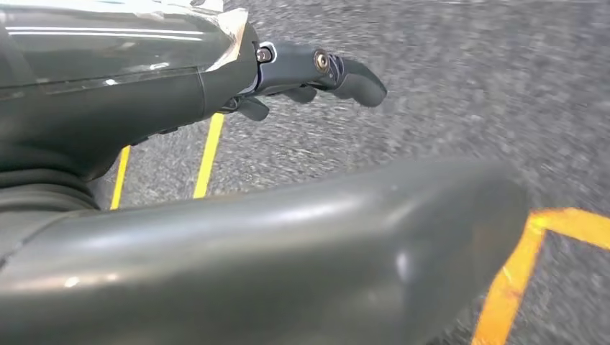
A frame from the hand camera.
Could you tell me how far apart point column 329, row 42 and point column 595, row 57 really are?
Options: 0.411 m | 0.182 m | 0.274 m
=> 0.411 m
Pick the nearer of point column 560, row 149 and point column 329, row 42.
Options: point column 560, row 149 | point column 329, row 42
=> point column 560, row 149
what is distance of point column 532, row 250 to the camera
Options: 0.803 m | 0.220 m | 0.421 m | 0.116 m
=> 0.421 m
